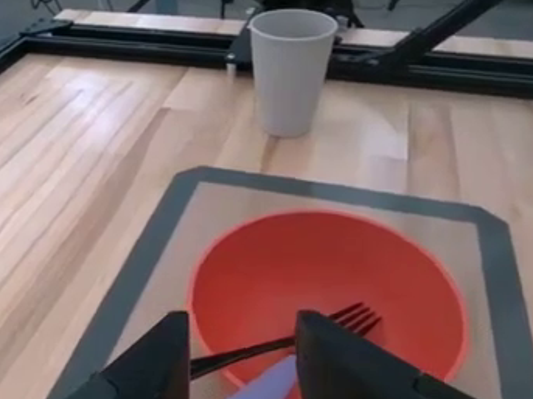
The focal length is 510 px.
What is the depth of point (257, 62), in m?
0.498
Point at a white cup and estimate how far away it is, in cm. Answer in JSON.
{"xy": [291, 97], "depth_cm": 50.2}
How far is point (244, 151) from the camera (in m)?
0.521
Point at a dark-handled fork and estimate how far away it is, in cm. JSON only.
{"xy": [359, 315], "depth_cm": 33.4}
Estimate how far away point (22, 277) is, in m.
0.399
